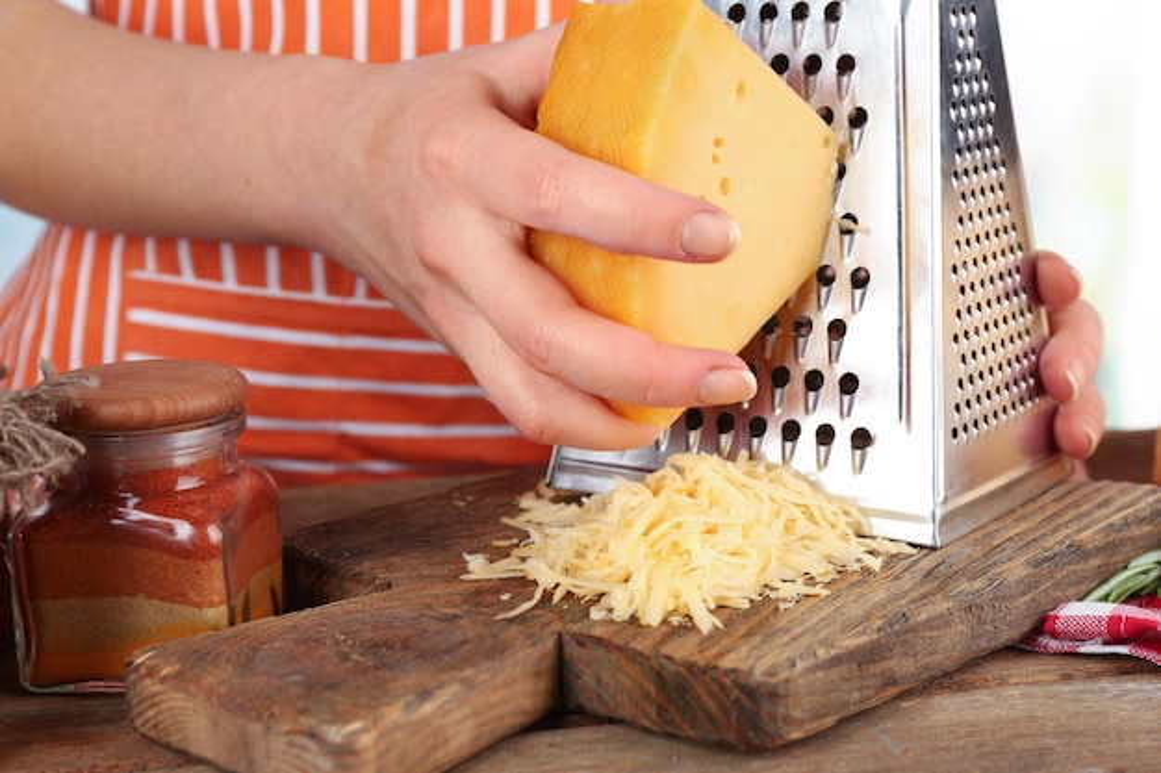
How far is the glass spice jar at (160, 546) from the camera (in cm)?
53.7
